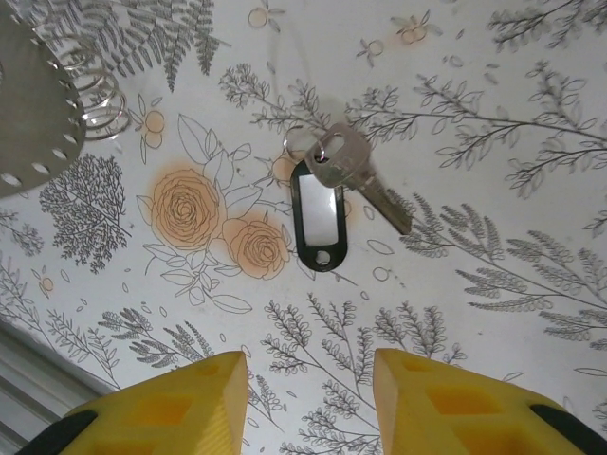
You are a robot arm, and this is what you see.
Prompt: vector from the fingertips to the key, camera axes (x right, y down, z forward), in centimeters?
Response: (2.0, -5.6, 5.7)

Prompt: from the fingertips to the black tag, what's the x, y, z offset in centimeters? axes are x right, y down, z forward.
Response: (0.4, -4.0, 6.4)

